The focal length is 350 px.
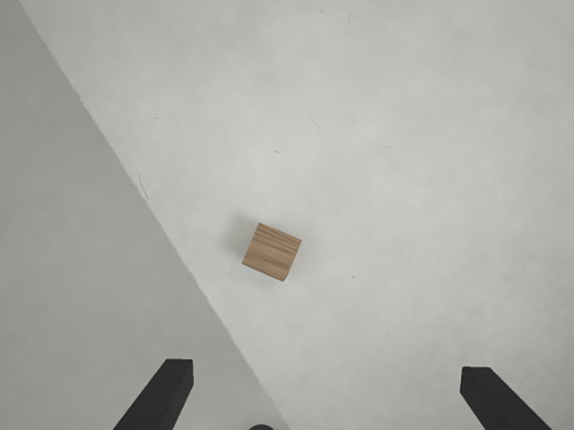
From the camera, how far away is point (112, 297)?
0.947 meters

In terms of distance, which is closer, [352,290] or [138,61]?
[352,290]

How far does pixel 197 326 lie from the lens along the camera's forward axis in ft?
3.027

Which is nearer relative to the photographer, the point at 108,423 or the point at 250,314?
the point at 250,314

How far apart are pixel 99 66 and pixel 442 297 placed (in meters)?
0.309

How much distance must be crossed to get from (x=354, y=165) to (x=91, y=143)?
967 millimetres

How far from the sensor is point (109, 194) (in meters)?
0.975

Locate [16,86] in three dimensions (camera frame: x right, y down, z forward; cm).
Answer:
(-78.9, -37.5, 102.7)

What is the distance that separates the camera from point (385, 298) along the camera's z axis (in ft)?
0.798

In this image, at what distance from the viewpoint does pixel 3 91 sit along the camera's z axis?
102.9cm

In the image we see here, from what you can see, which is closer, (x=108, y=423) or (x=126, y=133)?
(x=126, y=133)

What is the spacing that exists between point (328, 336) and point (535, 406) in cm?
14.0

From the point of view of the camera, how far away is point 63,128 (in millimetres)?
1004

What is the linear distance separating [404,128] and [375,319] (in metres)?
0.137

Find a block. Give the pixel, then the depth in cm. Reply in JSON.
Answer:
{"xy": [272, 252], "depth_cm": 22.3}

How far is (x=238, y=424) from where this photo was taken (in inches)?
35.13

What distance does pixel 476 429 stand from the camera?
0.231 metres

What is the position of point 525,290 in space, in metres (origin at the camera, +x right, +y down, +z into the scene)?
(0.160, 0.051, 0.237)
